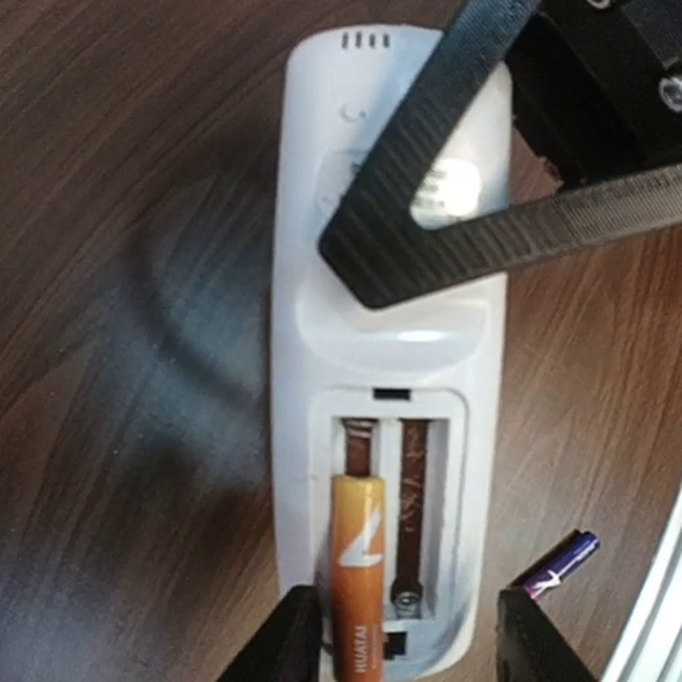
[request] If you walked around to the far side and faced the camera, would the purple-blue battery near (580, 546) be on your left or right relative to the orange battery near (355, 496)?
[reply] left
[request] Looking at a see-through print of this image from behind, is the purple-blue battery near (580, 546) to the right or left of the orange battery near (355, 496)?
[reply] left
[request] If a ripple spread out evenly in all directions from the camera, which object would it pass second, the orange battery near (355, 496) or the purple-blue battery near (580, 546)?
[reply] the purple-blue battery
